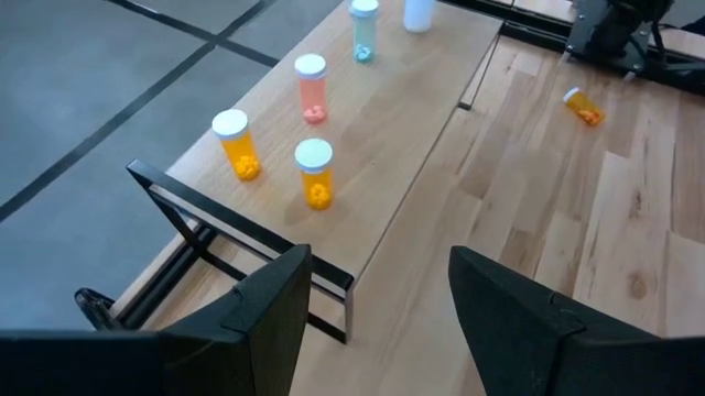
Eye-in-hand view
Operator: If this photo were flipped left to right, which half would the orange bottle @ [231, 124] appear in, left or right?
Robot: right
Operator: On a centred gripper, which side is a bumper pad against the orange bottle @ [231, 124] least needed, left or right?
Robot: right
